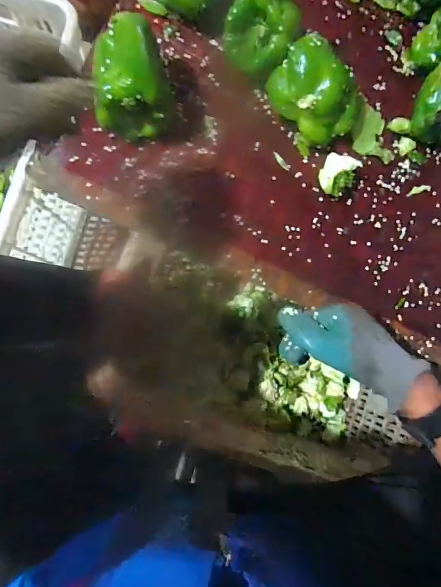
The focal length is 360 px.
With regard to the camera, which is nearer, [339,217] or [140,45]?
[140,45]

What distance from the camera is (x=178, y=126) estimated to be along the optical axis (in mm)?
450

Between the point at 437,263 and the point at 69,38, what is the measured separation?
24.57 inches

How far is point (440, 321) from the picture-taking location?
1.491ft

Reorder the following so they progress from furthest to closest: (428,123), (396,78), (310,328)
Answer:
(396,78) → (428,123) → (310,328)

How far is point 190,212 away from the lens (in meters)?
0.45

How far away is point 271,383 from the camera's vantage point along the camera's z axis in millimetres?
696

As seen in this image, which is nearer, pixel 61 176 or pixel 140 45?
pixel 140 45

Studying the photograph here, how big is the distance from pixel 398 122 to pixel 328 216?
0.527 ft

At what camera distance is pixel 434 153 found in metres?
0.47

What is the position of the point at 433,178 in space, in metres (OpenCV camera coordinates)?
(0.285, -0.155, 0.467)

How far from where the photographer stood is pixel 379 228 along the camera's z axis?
1.499 ft

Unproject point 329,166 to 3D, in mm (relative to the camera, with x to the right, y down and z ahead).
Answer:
(135, -157, 434)

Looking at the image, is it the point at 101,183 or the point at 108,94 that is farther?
the point at 101,183

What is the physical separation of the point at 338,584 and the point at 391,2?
2.381ft

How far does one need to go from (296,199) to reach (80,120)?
0.933ft

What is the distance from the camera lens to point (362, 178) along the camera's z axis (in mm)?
458

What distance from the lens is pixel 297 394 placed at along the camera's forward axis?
742 millimetres

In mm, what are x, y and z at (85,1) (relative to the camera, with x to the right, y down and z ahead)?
(-256, -556, 680)

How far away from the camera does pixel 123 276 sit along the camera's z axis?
0.53 meters

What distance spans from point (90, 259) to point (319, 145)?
0.51 metres

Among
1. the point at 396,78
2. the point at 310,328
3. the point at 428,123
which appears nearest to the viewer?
the point at 310,328

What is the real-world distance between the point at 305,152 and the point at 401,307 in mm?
235
